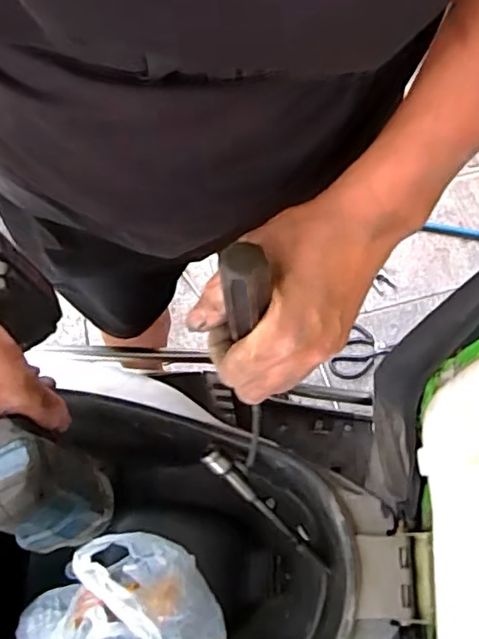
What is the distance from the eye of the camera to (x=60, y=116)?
291mm

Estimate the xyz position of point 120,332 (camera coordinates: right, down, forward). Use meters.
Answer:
(-0.153, 0.018, 0.791)

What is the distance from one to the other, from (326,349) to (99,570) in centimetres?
34.8

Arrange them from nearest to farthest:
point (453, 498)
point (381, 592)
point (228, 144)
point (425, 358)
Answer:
1. point (228, 144)
2. point (425, 358)
3. point (453, 498)
4. point (381, 592)

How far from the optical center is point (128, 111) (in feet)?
0.931

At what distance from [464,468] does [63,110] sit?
36.2 centimetres

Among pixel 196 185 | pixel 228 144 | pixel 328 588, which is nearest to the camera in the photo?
pixel 228 144

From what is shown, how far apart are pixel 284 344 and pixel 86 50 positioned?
0.563ft

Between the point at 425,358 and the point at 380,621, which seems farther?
the point at 380,621

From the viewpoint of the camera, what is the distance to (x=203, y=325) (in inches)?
14.30

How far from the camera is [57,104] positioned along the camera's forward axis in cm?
28.5

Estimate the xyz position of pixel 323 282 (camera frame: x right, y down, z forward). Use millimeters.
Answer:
(46, -20, 326)

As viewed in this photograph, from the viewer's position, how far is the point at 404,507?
522mm

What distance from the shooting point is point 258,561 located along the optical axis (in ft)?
2.103

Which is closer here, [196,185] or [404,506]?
[196,185]

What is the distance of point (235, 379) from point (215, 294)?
5.0 cm

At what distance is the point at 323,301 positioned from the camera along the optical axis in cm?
32.7

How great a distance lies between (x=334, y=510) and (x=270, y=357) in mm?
260

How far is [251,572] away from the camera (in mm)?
634

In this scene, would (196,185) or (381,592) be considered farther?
(381,592)

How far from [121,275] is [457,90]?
443 millimetres

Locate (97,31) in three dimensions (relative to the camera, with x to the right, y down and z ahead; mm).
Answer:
(-46, -94, 204)

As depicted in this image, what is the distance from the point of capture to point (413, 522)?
52.5 cm
